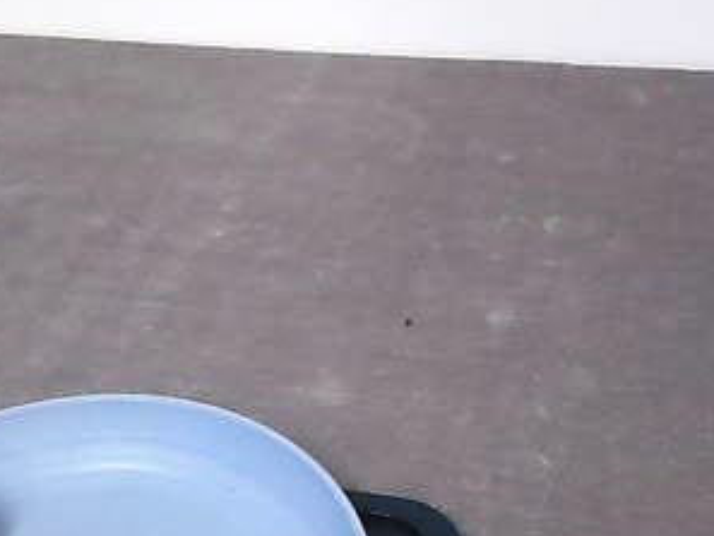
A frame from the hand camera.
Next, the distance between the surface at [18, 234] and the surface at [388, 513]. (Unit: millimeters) Roughly 277 mm.
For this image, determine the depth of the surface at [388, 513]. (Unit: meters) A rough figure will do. Estimated at 0.38 m.
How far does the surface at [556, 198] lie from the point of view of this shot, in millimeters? Somewhere near 573 mm.
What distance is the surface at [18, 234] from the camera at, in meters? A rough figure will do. The depth is 0.56 m.
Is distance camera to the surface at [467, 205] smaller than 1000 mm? yep
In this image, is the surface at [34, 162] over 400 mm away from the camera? yep
